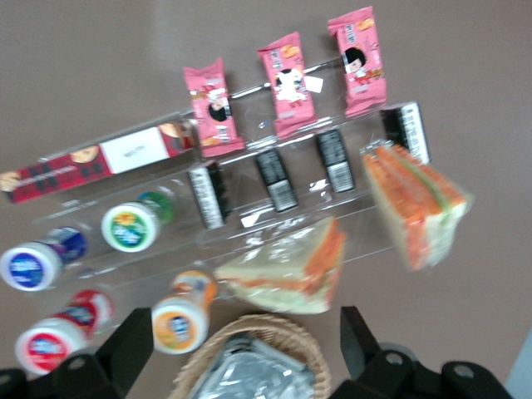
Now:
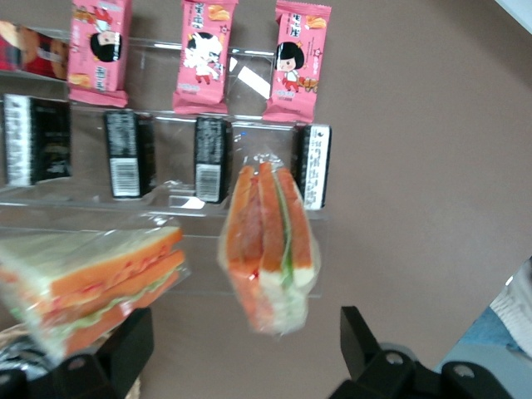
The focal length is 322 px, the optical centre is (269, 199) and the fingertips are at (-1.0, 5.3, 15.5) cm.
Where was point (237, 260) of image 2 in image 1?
[409, 215]
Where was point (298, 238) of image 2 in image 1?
[442, 186]
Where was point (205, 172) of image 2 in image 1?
[336, 170]
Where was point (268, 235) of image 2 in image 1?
[417, 192]
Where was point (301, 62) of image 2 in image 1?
[364, 59]
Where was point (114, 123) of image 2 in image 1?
[264, 161]
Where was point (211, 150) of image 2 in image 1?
[335, 153]
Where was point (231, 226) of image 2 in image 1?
[387, 196]
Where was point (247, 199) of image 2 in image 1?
[384, 176]
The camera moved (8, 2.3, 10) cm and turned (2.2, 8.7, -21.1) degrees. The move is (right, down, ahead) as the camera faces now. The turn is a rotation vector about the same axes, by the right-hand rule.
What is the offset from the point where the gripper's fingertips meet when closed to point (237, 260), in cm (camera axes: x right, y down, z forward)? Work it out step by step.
In image 1: (409, 215)
Lens distortion: small
Without the rotation = (409, 215) rotated by (-2.2, -8.7, 21.1) degrees = (339, 265)
Shift in x = 339 − 237 = 102 px
Pixels from centre = 339 − 269 = 70 px
Depth = (focal length × move right − pixels from centre × move ahead) / shift = (322 × 8 − 70 × 10) / 102 = (2576 − 700) / 102 = 1876 / 102 = 18.4 cm
Right of the camera = (x − centre x) × depth / focal length = (237 − 269) × 18.4 / 322 = -1.8 cm
Down from the camera = (y − centre y) × depth / focal length = (260 − 199) × 18.4 / 322 = 3.5 cm
Offset = (right, down, depth) − fingertips = (-1.8, 3.5, 18.4) − (-1.0, 5.3, 15.5) = (-0.8, -1.8, 2.9) cm
Is that point where the fingertips would close? no
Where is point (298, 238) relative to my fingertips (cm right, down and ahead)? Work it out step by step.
In image 1: (442, 186)
Lens distortion: small
Without the rotation = (442, 186) rotated by (-2.2, -8.7, 21.1) degrees = (376, 249)
Shift in x = 376 − 298 = 78 px
Pixels from centre = 376 − 269 = 107 px
Depth = (focal length × move right − pixels from centre × move ahead) / shift = (322 × 8 − 107 × 10) / 78 = (2576 − 1070) / 78 = 1506 / 78 = 19.3 cm
Right of the camera = (x − centre x) × depth / focal length = (298 − 269) × 19.3 / 322 = 1.7 cm
Down from the camera = (y − centre y) × depth / focal length = (238 − 199) × 19.3 / 322 = 2.3 cm
Offset = (right, down, depth) − fingertips = (1.7, 2.3, 19.3) − (-1.0, 5.3, 15.5) = (2.7, -3.0, 3.8) cm
Is that point where the fingertips would close? no
